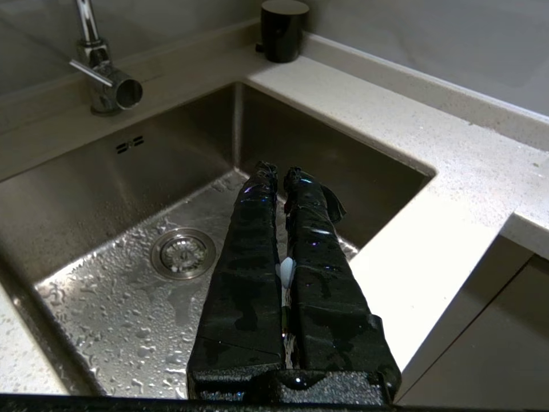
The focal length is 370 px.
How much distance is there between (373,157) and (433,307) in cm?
27.6

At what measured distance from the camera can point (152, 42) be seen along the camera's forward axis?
65.4 centimetres

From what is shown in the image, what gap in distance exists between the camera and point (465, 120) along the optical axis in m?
0.637

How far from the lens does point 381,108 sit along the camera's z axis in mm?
642

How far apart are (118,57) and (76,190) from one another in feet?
0.781

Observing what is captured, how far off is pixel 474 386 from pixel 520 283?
276mm

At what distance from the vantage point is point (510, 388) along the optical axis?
2.122ft

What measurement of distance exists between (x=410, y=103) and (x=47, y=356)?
0.631 meters

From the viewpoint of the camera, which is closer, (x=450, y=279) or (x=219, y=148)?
(x=450, y=279)

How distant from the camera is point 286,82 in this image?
687 millimetres

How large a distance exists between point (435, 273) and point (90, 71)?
1.605 feet

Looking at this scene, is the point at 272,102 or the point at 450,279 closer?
the point at 450,279

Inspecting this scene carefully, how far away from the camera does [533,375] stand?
1.976ft

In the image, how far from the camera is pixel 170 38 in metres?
0.677

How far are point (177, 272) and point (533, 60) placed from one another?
0.611m

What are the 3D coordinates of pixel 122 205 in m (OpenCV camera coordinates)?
(-0.265, 0.000, 0.638)

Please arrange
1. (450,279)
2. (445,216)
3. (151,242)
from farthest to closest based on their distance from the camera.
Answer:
(151,242) → (445,216) → (450,279)

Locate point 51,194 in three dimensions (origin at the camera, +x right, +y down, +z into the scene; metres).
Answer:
(-0.330, -0.017, 0.534)

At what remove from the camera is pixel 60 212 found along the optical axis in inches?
22.00

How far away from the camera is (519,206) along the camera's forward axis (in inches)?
19.46

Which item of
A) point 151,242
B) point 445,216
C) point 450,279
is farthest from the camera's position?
point 151,242

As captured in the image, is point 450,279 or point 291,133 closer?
point 450,279

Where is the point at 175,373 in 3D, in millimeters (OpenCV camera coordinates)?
(-136, 231, 505)
